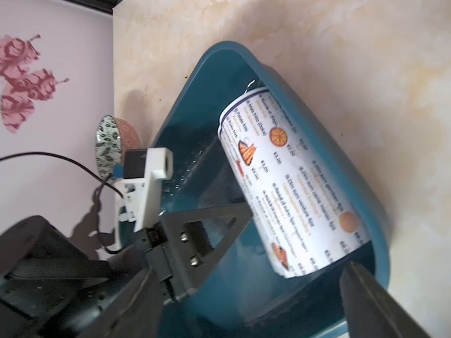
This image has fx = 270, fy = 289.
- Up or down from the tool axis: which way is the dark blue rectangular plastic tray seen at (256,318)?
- In the gripper's own frame, pointing straight at the dark blue rectangular plastic tray seen at (256,318) requires the gripper to move down.
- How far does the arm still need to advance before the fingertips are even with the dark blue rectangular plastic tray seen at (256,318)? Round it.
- The dark blue rectangular plastic tray seen at (256,318) is 0.12 m ahead.
